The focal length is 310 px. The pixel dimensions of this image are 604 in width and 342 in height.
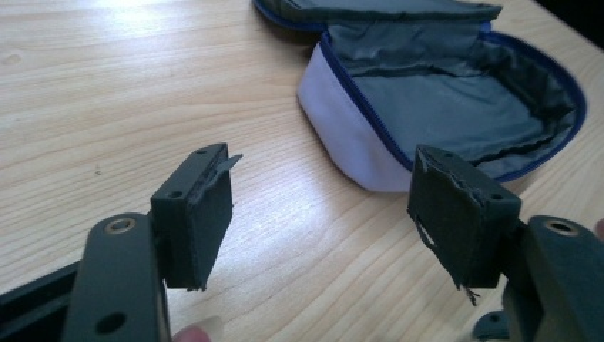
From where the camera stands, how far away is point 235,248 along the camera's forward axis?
0.490 ft

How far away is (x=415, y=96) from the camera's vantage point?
24.2cm

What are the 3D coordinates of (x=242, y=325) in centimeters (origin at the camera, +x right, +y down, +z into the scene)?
(-2.5, 6.7, 13.2)

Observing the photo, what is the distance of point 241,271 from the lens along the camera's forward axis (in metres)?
0.144

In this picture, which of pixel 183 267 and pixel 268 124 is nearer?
pixel 183 267

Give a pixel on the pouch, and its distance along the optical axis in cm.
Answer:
(440,107), 24.3 cm

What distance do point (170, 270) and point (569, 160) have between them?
329 millimetres

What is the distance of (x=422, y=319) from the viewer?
15.4cm

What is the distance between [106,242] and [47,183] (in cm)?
10.9

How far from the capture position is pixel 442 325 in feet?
0.511

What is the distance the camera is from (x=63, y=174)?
146 mm

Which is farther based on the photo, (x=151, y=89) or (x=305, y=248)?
(x=151, y=89)

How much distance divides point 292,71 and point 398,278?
158 mm

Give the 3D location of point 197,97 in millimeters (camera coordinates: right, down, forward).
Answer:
(-65, -46, 193)

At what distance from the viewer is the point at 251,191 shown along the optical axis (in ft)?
0.551

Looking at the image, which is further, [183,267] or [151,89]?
[151,89]

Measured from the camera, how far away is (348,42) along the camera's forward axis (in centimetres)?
22.8

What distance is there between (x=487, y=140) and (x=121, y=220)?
0.803ft
